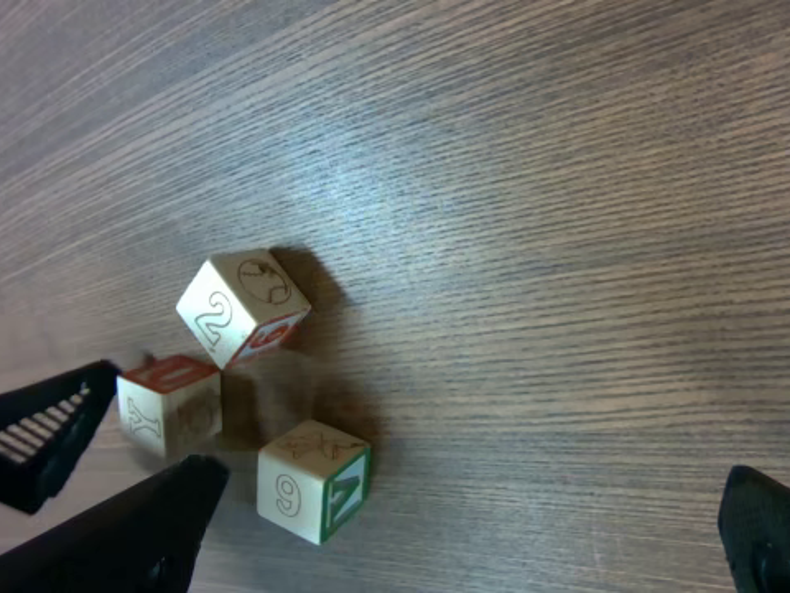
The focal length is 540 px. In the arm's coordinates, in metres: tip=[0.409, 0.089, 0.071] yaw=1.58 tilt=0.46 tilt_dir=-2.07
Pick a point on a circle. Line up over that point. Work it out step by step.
Circle: pixel (262, 280)
Spot straight below the gripper: (567, 356)
Offset right in the picture ~ -0.109 m
Offset up in the picture ~ 0.018 m
Picture right, in the arm's axes = (cos(yaw), sin(yaw)) = (cos(1.58), sin(1.58)) = (-0.009, 1.000)
Picture up, in the arm's axes = (-sin(yaw), cos(yaw)) = (-1.000, -0.009)
Move = offset right * picture right + offset up * picture up = -0.109 * (-0.009, 1.000) + 0.018 * (-1.000, -0.009) = (-0.017, -0.109) m
Goal = tip + move = (0.409, 0.089) + (-0.017, -0.109) = (0.392, -0.020) m
Distance to move = sqrt((-0.017)**2 + (-0.109)**2) = 0.110 m
Already lined up (within 0.02 m)? 0.110 >= 0.02, so no
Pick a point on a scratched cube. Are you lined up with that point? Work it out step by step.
Scratched cube: pixel (313, 463)
Spot straight below the gripper: (567, 356)
Offset right in the picture ~ -0.084 m
Offset up in the picture ~ -0.045 m
Picture right, in the arm's axes = (cos(yaw), sin(yaw)) = (cos(1.58), sin(1.58)) = (-0.009, 1.000)
Picture up, in the arm's axes = (-sin(yaw), cos(yaw)) = (-1.000, -0.009)
Move = offset right * picture right + offset up * picture up = -0.084 * (-0.009, 1.000) + (-0.045) * (-1.000, -0.009) = (0.046, -0.084) m
Goal = tip + move = (0.409, 0.089) + (0.046, -0.084) = (0.455, 0.005) m
Distance to move = sqrt(0.046**2 + (-0.084)**2) = 0.096 m
Lined up (within 0.02 m)? 0.096 >= 0.02, so no
